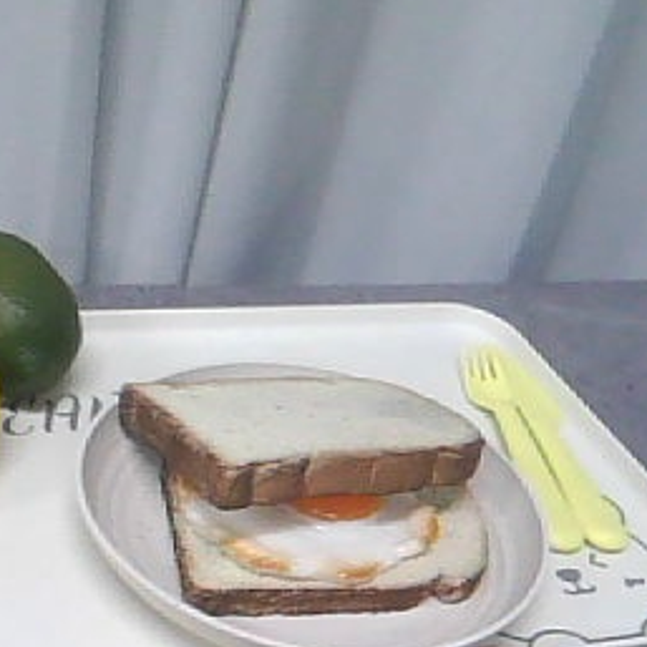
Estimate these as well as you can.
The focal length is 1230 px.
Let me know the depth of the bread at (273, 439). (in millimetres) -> ~488 millimetres.
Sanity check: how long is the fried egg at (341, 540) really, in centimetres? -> ~9.7 centimetres.
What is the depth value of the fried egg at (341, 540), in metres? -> ~0.493 metres.
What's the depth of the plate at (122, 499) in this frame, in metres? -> ~0.531 metres.
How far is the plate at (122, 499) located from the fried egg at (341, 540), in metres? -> ~0.101 metres.
